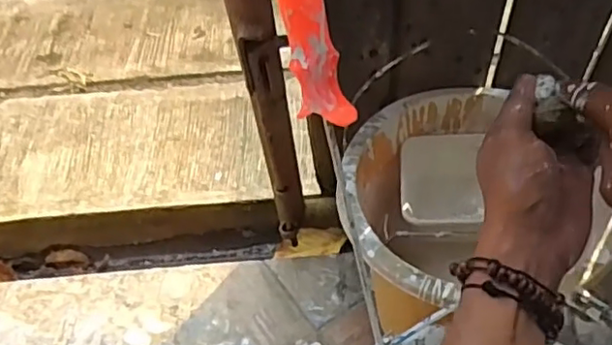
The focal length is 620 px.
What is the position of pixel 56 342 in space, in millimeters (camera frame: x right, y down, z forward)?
(-313, 219, 827)

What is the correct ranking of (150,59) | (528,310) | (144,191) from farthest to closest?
(150,59), (144,191), (528,310)

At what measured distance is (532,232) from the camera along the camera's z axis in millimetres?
346

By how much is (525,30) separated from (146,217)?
2.068 ft

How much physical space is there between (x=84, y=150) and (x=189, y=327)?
15.81 inches

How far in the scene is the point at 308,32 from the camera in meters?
0.411

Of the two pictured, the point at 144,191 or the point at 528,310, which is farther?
the point at 144,191

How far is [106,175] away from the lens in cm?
102.6

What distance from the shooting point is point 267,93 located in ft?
2.131

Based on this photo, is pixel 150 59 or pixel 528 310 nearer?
pixel 528 310

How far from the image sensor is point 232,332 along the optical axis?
2.646 feet

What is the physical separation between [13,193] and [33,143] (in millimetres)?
101

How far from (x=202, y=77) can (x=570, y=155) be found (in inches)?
34.09

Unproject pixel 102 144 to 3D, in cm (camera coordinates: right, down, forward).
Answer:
(-33.0, -4.4, 107.4)

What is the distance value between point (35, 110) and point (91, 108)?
9.4cm

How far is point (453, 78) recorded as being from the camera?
2.325 ft

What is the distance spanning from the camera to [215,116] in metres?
1.092

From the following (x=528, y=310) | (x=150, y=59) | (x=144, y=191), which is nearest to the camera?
(x=528, y=310)

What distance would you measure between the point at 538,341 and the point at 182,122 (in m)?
0.846

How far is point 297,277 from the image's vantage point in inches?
33.74

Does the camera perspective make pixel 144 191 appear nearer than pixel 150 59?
Yes

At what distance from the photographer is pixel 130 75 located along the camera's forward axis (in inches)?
46.69

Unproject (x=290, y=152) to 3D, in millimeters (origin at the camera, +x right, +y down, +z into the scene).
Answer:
(-16, -24, 771)
